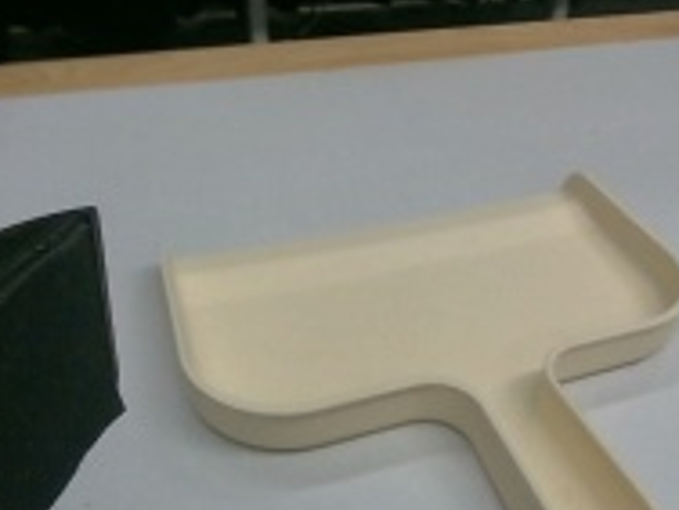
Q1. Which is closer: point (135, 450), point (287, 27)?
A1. point (135, 450)

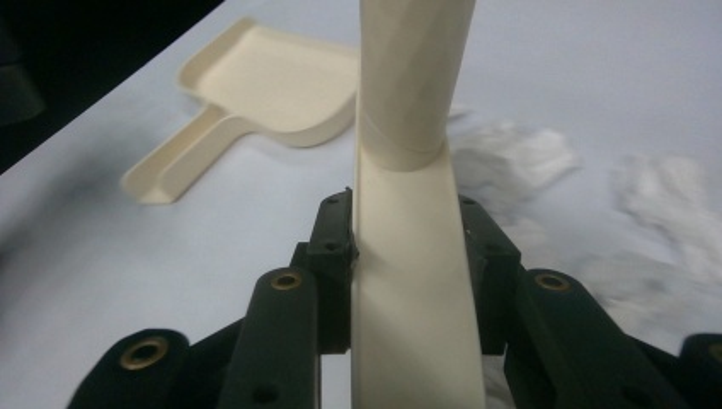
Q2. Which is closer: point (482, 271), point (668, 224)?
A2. point (482, 271)

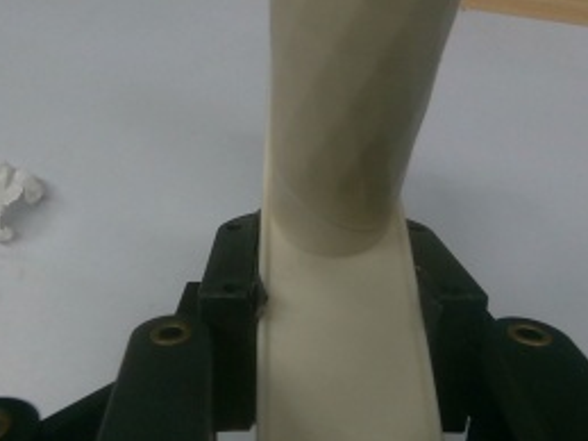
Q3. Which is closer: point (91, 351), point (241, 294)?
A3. point (241, 294)

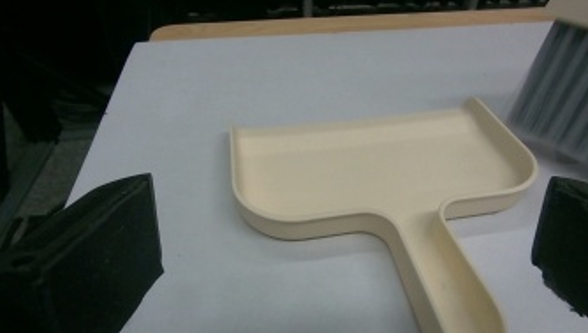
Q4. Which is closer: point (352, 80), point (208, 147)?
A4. point (208, 147)

